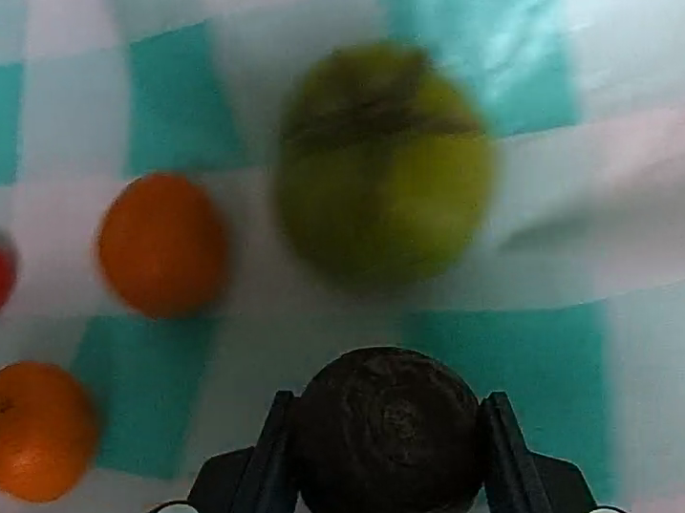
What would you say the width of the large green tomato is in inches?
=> Something like 2.1 inches.
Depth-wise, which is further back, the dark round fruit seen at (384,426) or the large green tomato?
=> Looks like the large green tomato.
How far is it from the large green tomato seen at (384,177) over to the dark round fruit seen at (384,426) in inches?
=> 2.2 inches
